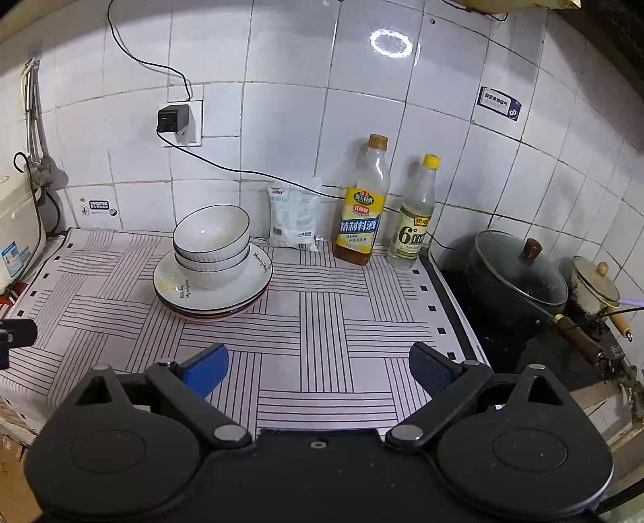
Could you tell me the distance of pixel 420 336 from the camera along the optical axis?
1.661 ft

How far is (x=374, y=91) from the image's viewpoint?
0.48 metres

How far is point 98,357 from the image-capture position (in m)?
0.37

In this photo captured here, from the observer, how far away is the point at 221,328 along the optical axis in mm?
459

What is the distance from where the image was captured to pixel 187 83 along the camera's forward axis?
0.44m

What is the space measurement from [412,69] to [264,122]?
308 millimetres

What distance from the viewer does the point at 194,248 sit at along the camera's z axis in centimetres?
44.1

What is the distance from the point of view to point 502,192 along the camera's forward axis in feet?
2.09

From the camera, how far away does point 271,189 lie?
22.85 inches

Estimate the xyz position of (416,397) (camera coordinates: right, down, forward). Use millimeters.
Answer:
(147, 176, 408)

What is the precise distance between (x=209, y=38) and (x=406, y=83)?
15.10 inches

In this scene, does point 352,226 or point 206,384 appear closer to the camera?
point 206,384

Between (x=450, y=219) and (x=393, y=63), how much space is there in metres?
0.40

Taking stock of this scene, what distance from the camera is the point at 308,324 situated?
49.5 centimetres

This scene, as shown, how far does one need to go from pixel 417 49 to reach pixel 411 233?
1.262ft

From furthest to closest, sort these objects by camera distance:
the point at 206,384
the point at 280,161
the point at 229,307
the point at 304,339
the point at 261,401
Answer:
the point at 280,161 → the point at 304,339 → the point at 229,307 → the point at 261,401 → the point at 206,384

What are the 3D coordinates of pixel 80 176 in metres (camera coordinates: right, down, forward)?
(-0.569, -0.248, 0.517)

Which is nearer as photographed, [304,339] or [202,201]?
[304,339]

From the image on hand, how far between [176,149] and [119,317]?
351 mm

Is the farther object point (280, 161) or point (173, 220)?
point (173, 220)

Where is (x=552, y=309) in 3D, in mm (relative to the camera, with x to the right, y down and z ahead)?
(464, 57, 459)

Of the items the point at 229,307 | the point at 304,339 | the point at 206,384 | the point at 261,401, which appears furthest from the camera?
the point at 304,339

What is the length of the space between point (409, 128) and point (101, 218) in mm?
747
